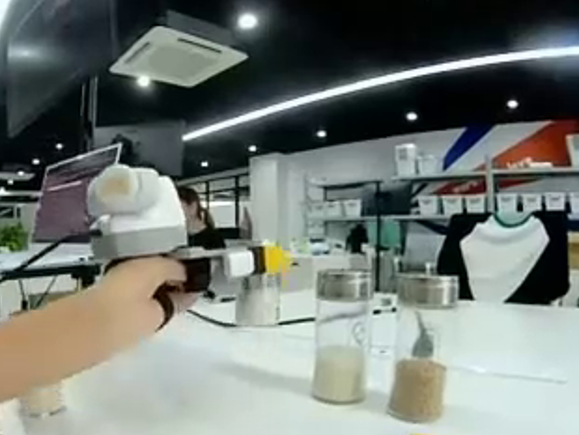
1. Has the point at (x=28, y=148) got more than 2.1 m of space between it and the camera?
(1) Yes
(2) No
(1) Yes
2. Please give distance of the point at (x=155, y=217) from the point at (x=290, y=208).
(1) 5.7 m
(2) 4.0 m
(1) 5.7 m
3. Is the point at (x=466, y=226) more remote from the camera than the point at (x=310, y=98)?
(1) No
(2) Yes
(1) No
